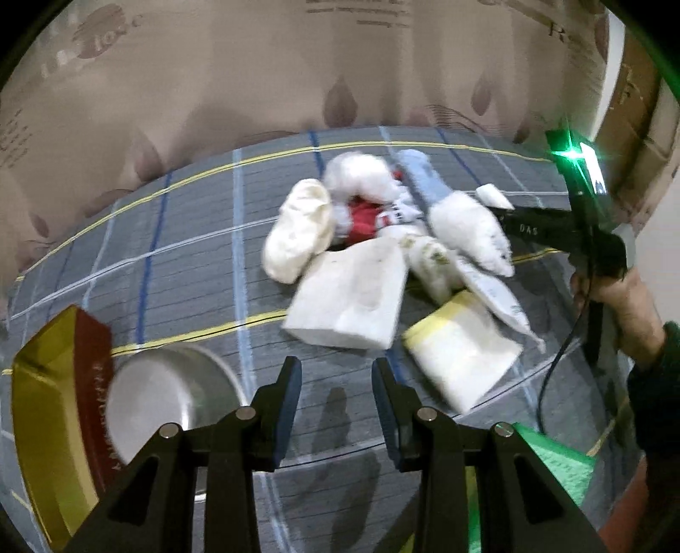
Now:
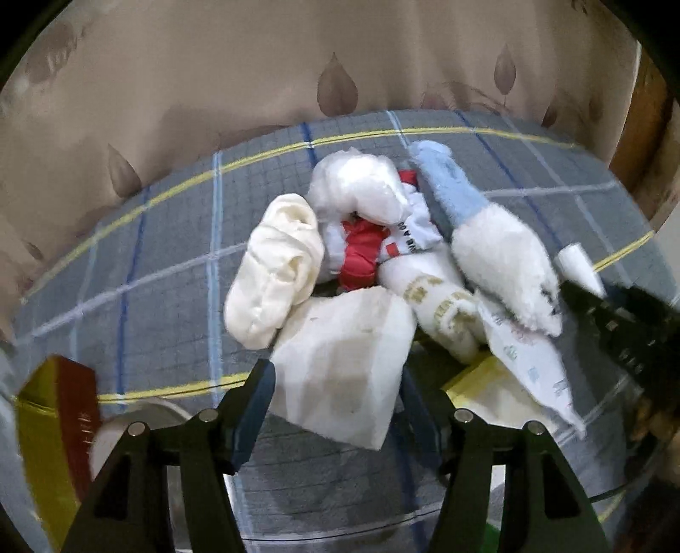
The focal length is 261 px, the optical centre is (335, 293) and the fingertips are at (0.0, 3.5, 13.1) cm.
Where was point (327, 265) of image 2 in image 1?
[336, 230]
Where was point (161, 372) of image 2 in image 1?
[185, 320]
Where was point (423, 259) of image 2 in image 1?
[408, 227]
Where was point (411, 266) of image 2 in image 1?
[400, 230]
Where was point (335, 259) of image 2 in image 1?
[342, 226]
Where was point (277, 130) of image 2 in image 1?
[288, 136]
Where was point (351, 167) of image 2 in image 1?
[357, 162]
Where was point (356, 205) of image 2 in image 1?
[360, 189]
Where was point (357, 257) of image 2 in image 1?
[361, 223]
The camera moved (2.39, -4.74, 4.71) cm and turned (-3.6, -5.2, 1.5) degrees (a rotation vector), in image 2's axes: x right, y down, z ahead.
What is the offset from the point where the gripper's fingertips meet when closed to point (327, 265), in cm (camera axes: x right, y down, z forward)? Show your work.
Match in image 1: (336, 230)
Lens distortion: small
Without the rotation = (336, 230) rotated by (3.6, 5.2, -1.5) degrees = (358, 212)
Parallax in y = 212 - 265 = -53 px
Pixels from centre = 212 - 293 = -81 px
Depth = (focal length * move down - pixels from centre * move ahead) / parallax = (261 * (-4.74) - (-81) * 4.71) / (-53) = (-1237.14 - (-381.51)) / (-53) = -855.63 / (-53) = 16.1 cm
Right of the camera = (x - centre x) * depth / focal length = (327 - 335) * 16.1 / 261 = -0.5 cm
Down from the camera = (y - centre y) * depth / focal length = (265 - 293) * 16.1 / 261 = -1.7 cm
Offset = (right, down, depth) - fingertips = (-0.5, -1.7, 16.1) - (0.0, 3.5, 13.1) = (-0.5, -5.2, 3.0) cm
Would the fingertips close on that exact spot? no
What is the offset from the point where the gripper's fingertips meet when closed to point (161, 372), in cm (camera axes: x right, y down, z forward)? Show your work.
Match in image 1: (185, 320)
Lens distortion: too large to triangulate
Depth ~ 16.1 cm
Right of the camera ~ -13.3 cm
Down from the camera ~ 6.1 cm
Offset = (right, down, depth) - fingertips = (-13.3, 6.1, 16.1) - (0.0, 3.5, 13.1) = (-13.3, 2.6, 3.0) cm
Would the fingertips close on that exact spot? no
